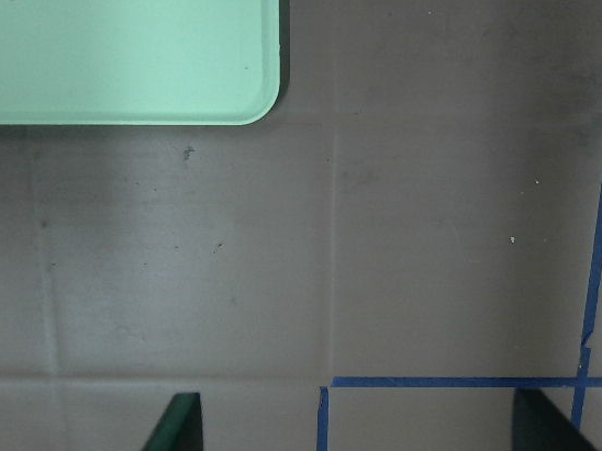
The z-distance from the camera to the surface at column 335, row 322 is 45cm.
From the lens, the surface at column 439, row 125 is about 41cm away.
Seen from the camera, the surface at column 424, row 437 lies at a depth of 48cm.
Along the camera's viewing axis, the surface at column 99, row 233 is 44cm out.
